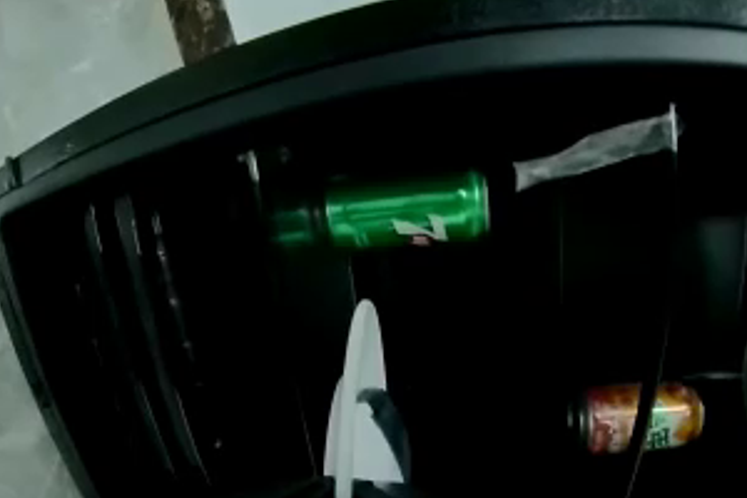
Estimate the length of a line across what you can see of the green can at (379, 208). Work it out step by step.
True size ≈ 4.2 cm
Endpoints: (377, 184), (383, 246)
Apparent size = √((383 - 377)² + (246 - 184)²) = 62 px
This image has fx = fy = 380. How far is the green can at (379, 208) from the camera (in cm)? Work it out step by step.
Distance from the camera = focal length · true size / apparent size = 380 · 4.2 / 62 = 25.7 cm
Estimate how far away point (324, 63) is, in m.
0.121
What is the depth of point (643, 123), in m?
0.125
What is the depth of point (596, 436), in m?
0.269
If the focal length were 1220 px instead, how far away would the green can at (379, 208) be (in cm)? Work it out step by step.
Distance from the camera = focal length · true size / apparent size = 1220 · 4.2 / 62 = 82.6 cm
